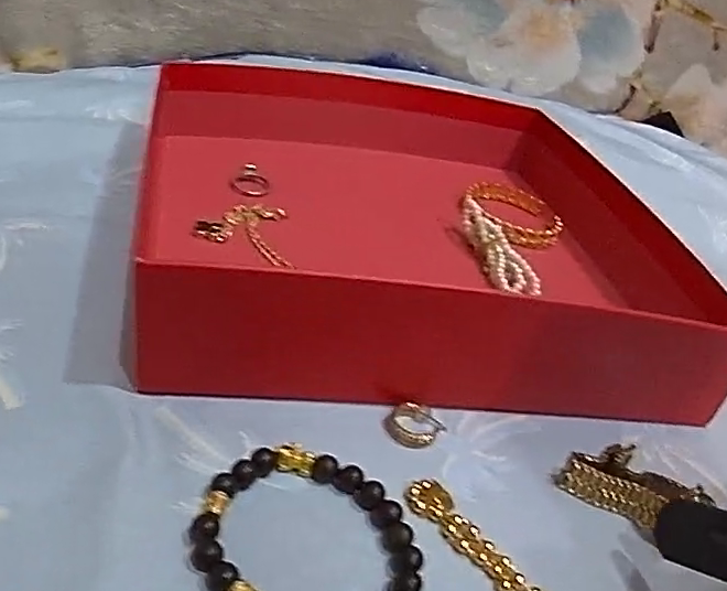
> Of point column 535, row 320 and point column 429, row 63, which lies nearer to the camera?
point column 535, row 320
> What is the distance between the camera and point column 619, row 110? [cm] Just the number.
62.0
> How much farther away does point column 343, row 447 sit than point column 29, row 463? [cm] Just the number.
3.6
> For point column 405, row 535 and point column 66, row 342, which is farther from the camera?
point column 66, row 342
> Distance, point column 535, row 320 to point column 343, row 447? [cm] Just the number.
7.5
